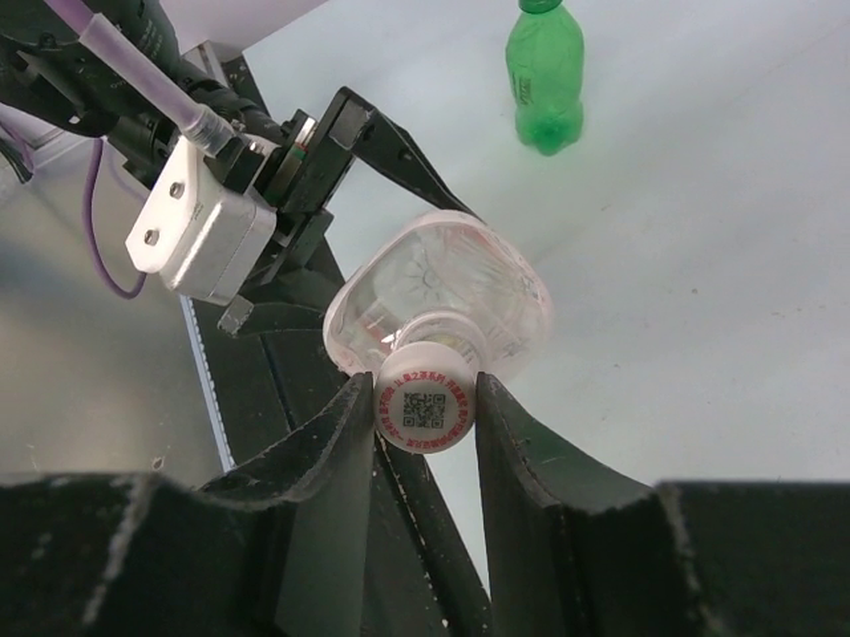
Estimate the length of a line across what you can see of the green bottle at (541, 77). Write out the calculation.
True size ≈ 5.7 cm
Endpoints: (510, 77), (582, 77)
Size in pixels = 582 - 510 = 72 px
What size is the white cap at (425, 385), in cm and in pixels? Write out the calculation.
True size ≈ 3.1 cm
Endpoints: (425, 341), (425, 453)
Size in pixels = 453 - 341 = 112 px
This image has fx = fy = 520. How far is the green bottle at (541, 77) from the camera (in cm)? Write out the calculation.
Depth = focal length · true size / size in pixels = 520 · 5.7 / 72 = 41.2 cm
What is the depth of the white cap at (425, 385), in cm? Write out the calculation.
Depth = focal length · true size / size in pixels = 520 · 3.1 / 112 = 14.4 cm
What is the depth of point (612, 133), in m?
0.48
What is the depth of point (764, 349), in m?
0.37
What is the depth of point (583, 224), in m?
0.45
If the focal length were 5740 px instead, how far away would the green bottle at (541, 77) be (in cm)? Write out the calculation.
Depth = focal length · true size / size in pixels = 5740 · 5.7 / 72 = 454.4 cm
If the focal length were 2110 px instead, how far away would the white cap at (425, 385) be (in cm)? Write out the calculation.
Depth = focal length · true size / size in pixels = 2110 · 3.1 / 112 = 58.4 cm
